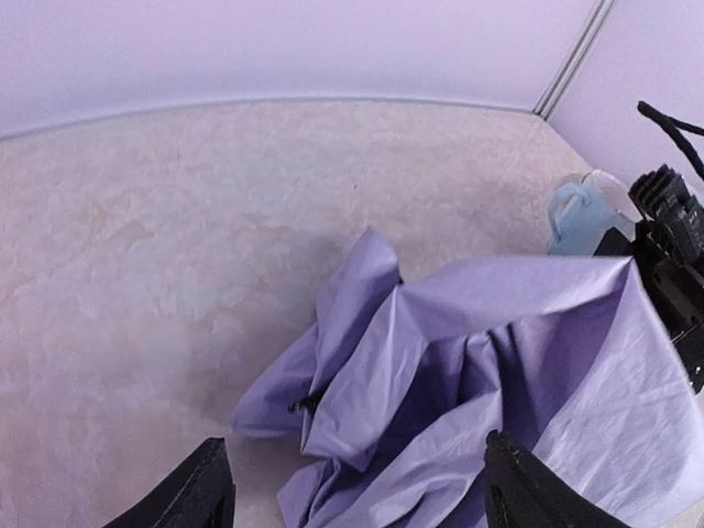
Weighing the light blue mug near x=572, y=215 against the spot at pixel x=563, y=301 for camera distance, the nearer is the spot at pixel x=563, y=301.
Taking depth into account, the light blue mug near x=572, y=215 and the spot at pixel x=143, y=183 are 17.4 inches apart.
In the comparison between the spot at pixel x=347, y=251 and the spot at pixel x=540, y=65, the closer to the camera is the spot at pixel x=347, y=251.
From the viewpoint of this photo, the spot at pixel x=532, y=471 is 2.7 inches away.
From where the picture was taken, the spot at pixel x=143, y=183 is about 12.9 inches away.
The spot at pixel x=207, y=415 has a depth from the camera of 8.9 inches.
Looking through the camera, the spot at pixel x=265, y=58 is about 17.5 inches away.
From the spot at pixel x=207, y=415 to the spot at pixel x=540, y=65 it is 32.4 inches.
